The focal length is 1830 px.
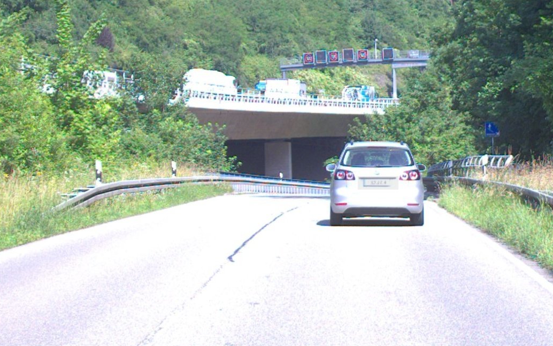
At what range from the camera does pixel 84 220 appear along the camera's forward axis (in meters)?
32.3

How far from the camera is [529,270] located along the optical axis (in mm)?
20893

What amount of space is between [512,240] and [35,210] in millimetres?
8426

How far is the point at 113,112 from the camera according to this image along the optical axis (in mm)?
68938

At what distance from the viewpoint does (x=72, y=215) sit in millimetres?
32246

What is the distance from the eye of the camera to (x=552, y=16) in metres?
63.5

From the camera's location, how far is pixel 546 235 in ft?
77.6

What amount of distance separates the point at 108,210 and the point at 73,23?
2577cm

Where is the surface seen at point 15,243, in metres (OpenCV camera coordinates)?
(-3.68, 0.99, 26.07)

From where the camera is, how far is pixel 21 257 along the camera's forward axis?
2399 centimetres

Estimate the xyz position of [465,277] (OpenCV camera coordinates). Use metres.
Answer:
(2.08, 1.14, 20.05)

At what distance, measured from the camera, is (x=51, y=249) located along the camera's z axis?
25456 millimetres

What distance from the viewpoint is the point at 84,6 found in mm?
63047

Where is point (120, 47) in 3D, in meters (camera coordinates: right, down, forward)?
(-5.38, -4.28, 63.68)
